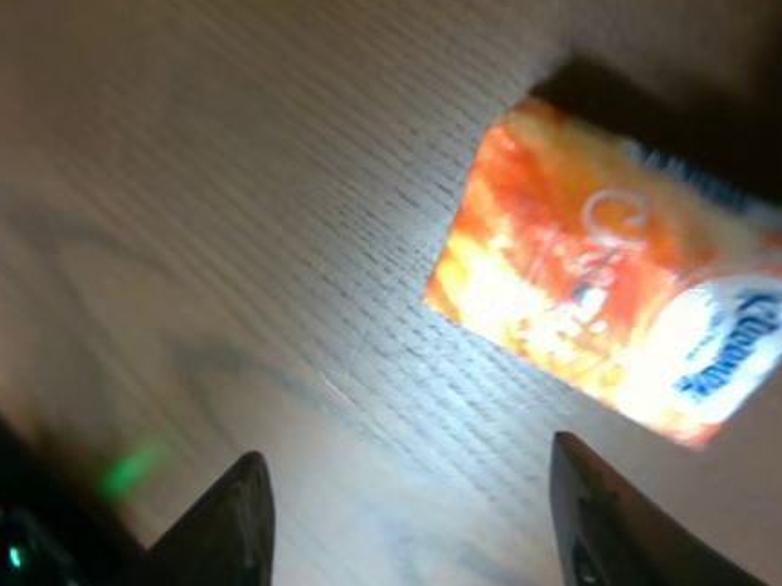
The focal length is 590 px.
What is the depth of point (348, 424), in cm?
21.7
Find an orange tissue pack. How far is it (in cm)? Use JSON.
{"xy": [639, 277], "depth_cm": 11.8}
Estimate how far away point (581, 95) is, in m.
0.140
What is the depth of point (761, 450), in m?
0.151
